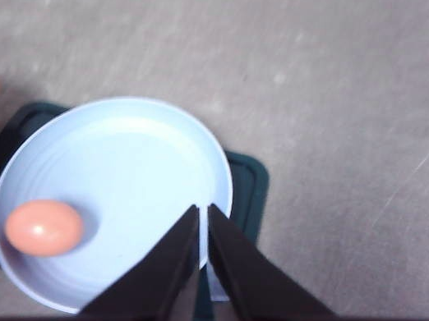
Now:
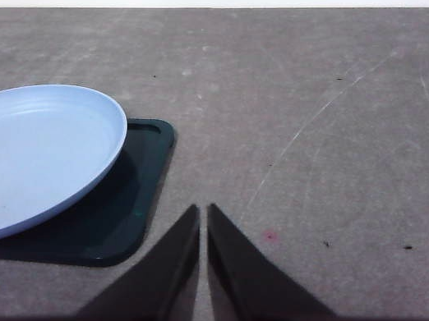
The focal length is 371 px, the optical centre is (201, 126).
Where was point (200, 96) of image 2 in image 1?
[293, 121]
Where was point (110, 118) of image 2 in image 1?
[209, 159]
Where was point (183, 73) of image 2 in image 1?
[276, 78]
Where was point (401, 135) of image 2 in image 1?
out of view
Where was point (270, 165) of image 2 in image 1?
[360, 239]
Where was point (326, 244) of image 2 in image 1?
out of view
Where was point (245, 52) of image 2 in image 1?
[343, 53]
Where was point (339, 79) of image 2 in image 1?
out of view
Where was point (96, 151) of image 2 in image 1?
[197, 197]
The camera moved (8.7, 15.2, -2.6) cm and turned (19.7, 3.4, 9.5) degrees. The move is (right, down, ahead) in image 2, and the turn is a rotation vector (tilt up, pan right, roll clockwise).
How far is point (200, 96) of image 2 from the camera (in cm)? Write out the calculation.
Same point in image 1: (293, 121)
Lens distortion: small
Without the rotation = (293, 121) rotated by (-19.7, -3.4, -9.5) degrees = (283, 237)
Parallax in y = 237 - 96 = 141 px
Pixels from centre = 237 - 126 = 111 px
Depth = (focal length * move down - pixels from centre * move ahead) / parallax = (371 * 15.2 - 111 * (-2.6)) / 141 = (5639.2 - (-288.6)) / 141 = 5927.8 / 141 = 42.0 cm
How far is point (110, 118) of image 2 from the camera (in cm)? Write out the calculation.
Same point in image 1: (209, 159)
Lens distortion: small
Without the rotation = (209, 159) rotated by (-19.7, -3.4, -9.5) degrees = (204, 297)
Parallax in y = 297 - 118 = 179 px
Pixels from centre = 297 - 126 = 171 px
Depth = (focal length * move down - pixels from centre * move ahead) / parallax = (371 * 15.2 - 171 * (-2.6)) / 179 = (5639.2 - (-444.6)) / 179 = 6083.8 / 179 = 34.0 cm
